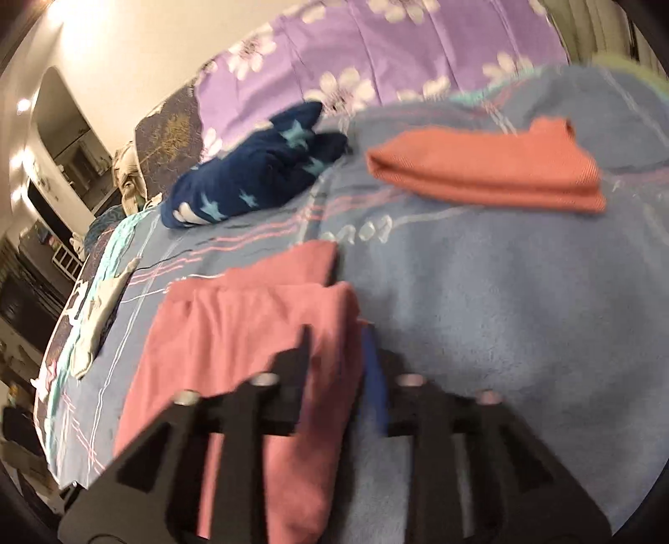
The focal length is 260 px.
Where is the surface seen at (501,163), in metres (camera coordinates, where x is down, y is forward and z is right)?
(-0.074, 0.149, 0.122)

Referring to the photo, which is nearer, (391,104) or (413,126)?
(413,126)

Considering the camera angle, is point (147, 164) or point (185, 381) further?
point (147, 164)

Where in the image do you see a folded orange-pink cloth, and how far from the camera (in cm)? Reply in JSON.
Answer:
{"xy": [485, 168], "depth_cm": 15.3}

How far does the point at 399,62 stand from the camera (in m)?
0.591

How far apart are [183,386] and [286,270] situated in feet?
0.403

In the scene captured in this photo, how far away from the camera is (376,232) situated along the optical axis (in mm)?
193

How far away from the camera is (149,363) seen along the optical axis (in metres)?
0.183

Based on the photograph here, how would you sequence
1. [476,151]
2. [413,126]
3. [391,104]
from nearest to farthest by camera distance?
[476,151]
[413,126]
[391,104]

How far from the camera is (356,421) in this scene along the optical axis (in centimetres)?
11.1

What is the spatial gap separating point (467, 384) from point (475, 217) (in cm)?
11.1

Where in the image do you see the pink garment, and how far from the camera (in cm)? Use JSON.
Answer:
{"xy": [251, 343], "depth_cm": 15.3}

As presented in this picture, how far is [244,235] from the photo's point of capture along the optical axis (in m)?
0.283

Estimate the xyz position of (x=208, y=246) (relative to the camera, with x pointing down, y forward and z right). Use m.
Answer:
(-0.025, 0.306, -0.164)

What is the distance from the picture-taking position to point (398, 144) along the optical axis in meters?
0.193

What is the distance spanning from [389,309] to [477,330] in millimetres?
53

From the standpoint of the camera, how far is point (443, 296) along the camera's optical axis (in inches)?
5.28

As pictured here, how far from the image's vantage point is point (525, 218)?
134 mm
